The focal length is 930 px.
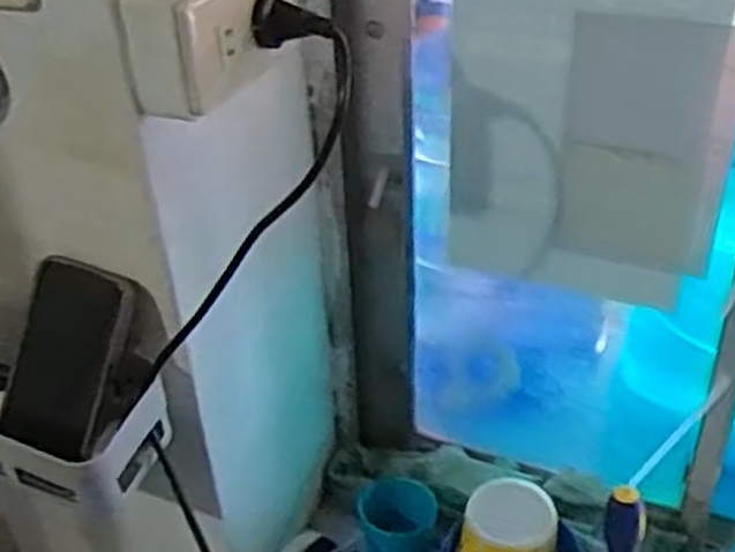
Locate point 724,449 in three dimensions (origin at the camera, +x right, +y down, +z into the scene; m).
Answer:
(0.314, 0.154, 0.828)

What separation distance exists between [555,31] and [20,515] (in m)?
0.724

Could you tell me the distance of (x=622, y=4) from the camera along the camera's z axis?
0.685 meters

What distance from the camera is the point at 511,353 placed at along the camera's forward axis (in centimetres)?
90.1

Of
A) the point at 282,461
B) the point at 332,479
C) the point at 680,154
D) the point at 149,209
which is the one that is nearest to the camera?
the point at 149,209

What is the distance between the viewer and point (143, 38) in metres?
0.552

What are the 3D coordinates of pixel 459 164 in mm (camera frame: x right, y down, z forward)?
(77, -93, 798)

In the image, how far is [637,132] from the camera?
0.728 meters

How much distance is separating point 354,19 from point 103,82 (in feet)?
0.812

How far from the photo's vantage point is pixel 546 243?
31.83 inches

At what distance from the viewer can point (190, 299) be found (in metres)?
0.679

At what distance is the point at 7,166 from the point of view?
656mm

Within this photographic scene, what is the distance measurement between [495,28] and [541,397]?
13.71 inches

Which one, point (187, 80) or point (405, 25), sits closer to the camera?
point (187, 80)

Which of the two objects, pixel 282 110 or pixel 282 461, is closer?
pixel 282 110

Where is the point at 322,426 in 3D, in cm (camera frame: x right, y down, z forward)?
(-4.6, 15.3, 93.3)

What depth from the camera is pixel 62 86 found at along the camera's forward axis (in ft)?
1.937

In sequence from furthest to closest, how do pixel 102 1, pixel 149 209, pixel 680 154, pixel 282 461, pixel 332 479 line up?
pixel 332 479, pixel 282 461, pixel 680 154, pixel 149 209, pixel 102 1

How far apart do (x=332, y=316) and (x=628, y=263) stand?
275 millimetres

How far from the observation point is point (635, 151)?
2.417ft

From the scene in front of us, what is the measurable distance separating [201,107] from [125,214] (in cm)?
11.7

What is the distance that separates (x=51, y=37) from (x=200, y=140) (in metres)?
0.117

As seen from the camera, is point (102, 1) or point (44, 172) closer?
point (102, 1)
